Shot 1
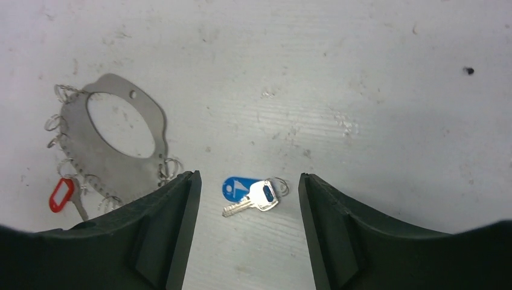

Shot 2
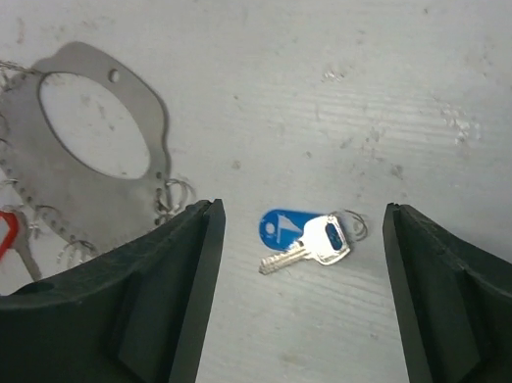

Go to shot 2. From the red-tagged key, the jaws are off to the right as seen in the photo.
